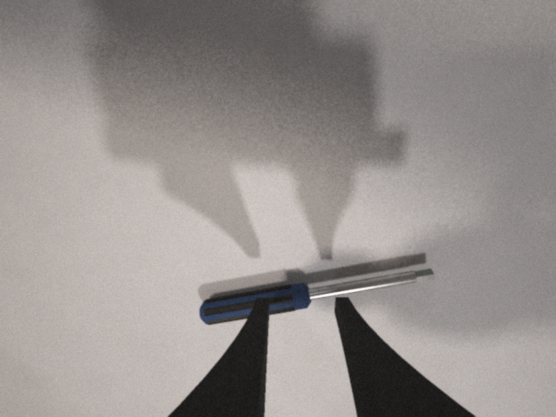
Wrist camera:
Q1. Are the camera and the screwdriver located at (298,296) less than 0.4 m apart? Write 1 for yes and 0 for no.
A1. 1

Q2. What depth does the camera see the surface at (153,192) at, in m? Use a full sentence.
A2. The camera is separated from the surface at (153,192) by 0.151 m.

Q3. Estimate depth: the surface at (168,43). [m] Use a full sentence.
A3. The image puts the surface at (168,43) at a depth of 0.125 m.

